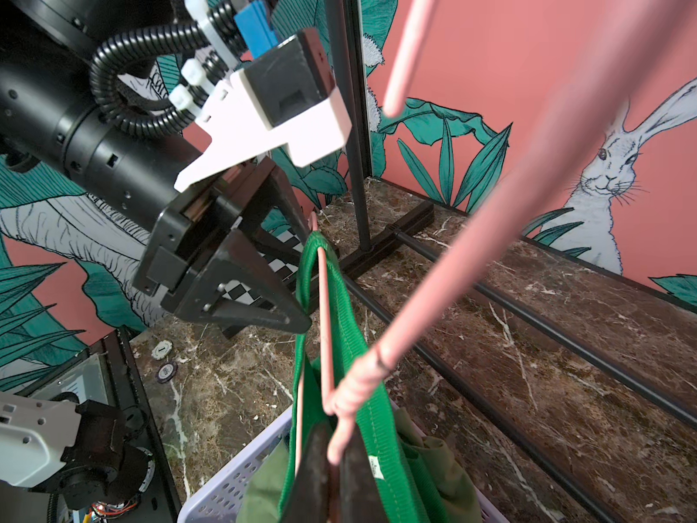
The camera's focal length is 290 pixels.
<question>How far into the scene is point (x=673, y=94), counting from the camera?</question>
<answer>41 centimetres</answer>
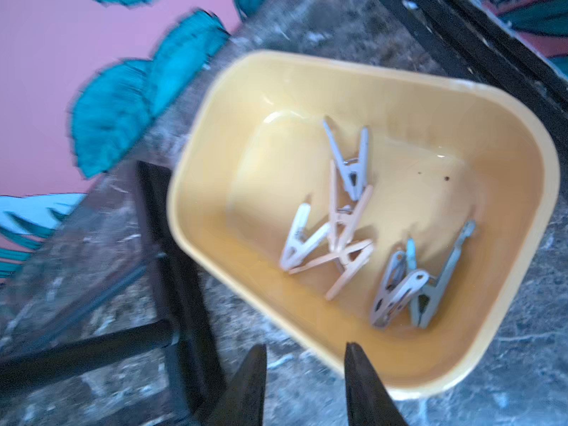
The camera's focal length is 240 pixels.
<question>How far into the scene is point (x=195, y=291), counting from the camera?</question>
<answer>27 centimetres</answer>
